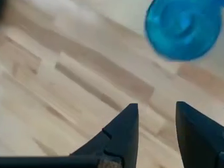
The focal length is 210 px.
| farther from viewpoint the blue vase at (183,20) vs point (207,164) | The blue vase at (183,20) |
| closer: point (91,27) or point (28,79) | Point (91,27) |
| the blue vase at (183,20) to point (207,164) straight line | 4 inches |
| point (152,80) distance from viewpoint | 16 inches |
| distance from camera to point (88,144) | 3 inches |
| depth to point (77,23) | 19 inches |
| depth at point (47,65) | 21 inches |
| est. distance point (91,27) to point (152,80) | 7 inches |
